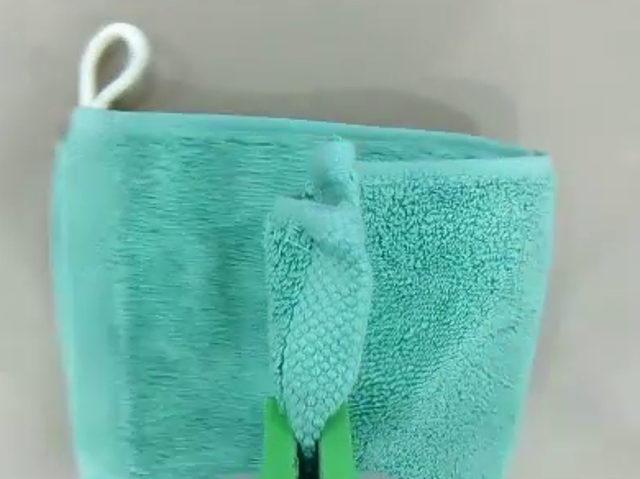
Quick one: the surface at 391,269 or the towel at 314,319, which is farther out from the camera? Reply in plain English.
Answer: My answer is the surface at 391,269.
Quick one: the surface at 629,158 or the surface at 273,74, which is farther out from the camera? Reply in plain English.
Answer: My answer is the surface at 629,158.
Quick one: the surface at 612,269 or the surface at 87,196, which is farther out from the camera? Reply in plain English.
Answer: My answer is the surface at 612,269.
